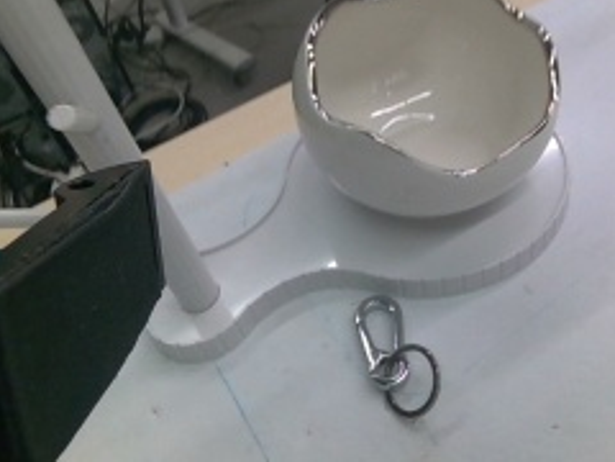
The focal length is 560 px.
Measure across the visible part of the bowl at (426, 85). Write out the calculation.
Actual size ~ 12.9 cm
Edges: (293, 94), (557, 94)
Size in pixels = 557 - 293 = 264 px
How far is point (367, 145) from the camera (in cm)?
24.1
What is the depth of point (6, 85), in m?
1.256
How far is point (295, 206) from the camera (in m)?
0.320
